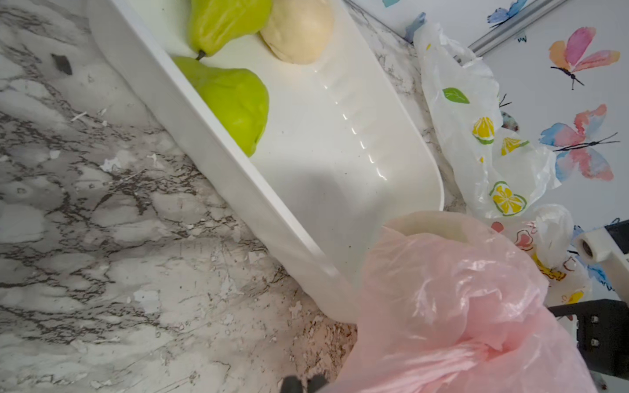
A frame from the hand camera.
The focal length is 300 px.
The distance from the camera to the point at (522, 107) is 30.3 inches.
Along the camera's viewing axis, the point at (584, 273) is 17.0 inches out.
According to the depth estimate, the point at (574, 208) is 27.4 inches from the camera.
